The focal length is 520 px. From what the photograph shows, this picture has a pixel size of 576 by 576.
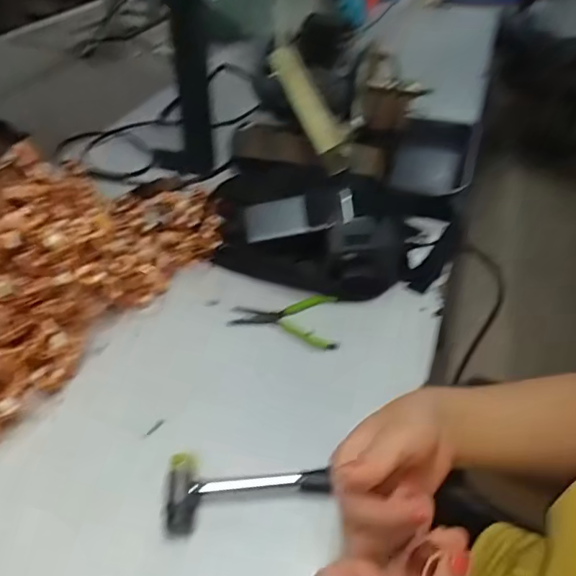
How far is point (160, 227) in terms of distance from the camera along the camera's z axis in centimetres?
66.5

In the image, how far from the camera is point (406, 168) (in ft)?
2.602

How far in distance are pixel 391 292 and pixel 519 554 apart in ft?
0.952

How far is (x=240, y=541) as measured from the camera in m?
0.392

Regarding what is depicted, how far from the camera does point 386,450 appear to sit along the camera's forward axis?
0.966 feet

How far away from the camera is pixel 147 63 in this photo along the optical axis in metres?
1.266

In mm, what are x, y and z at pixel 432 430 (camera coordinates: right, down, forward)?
(91, 90, 330)

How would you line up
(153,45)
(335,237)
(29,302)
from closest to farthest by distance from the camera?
(29,302), (335,237), (153,45)

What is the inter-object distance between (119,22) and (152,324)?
52.28 inches

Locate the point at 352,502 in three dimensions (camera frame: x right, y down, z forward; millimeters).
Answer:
(35, 116, 281)

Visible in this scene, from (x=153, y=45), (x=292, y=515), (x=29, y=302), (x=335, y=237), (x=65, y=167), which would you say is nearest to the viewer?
(x=292, y=515)

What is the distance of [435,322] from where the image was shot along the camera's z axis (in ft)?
1.901

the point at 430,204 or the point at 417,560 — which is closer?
the point at 417,560

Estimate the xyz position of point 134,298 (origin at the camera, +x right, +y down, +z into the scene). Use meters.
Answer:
(-0.171, 0.012, 0.579)

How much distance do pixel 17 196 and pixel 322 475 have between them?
443mm

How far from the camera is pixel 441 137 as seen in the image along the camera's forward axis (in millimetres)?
882

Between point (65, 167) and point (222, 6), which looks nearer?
point (65, 167)

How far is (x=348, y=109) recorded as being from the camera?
77.6cm

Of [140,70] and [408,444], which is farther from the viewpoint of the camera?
[140,70]

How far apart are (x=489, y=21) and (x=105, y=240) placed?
55.82 inches

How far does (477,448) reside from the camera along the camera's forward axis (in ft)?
1.187

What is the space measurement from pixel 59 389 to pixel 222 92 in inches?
23.31

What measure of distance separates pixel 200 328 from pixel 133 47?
93.9 centimetres
